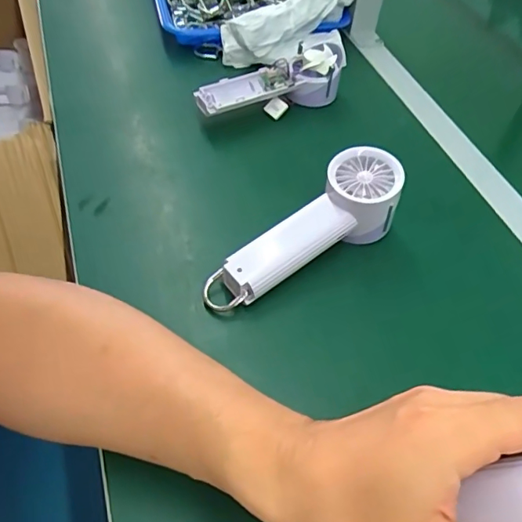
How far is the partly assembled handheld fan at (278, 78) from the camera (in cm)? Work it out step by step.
Endpoints: (201, 113), (345, 59)
Actual size ≈ 17.4 cm
Size in pixels = √((345 - 201)² + (113 - 59)²) = 154 px
Focal length ≈ 490 px
Depth = focal length · actual size / size in pixels = 490 · 17.4 / 154 = 55.4 cm
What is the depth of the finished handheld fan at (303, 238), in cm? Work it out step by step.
Endpoints: (218, 312), (389, 153)
Actual size ≈ 19.6 cm
Size in pixels = √((389 - 218)² + (312 - 153)²) = 233 px
Depth = focal length · actual size / size in pixels = 490 · 19.6 / 233 = 41.2 cm
